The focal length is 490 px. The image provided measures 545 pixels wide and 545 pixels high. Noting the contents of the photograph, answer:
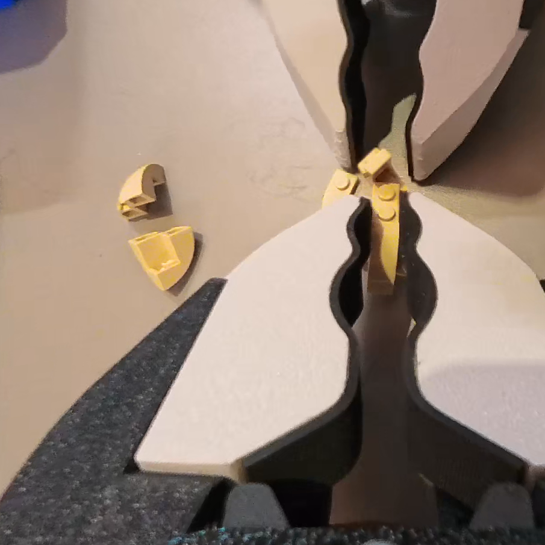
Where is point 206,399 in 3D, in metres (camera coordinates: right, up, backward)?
(-0.008, -0.018, -0.076)

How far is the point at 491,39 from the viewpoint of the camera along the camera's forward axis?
10.7 centimetres

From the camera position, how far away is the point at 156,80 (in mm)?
193

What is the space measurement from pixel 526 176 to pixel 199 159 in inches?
4.46

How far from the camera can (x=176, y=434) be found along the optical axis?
73mm

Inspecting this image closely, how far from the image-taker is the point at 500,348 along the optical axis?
74mm

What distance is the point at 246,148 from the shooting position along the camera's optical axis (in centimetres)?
17.6

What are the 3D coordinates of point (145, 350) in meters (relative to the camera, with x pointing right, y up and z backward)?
(-0.019, -0.012, -0.087)

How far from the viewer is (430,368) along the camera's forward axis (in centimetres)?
7.4

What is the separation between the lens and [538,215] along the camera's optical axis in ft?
0.450

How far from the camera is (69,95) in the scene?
20.5cm

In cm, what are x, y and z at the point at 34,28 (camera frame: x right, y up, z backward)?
(-9.1, 9.9, -21.6)

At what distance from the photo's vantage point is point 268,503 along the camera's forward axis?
0.061m
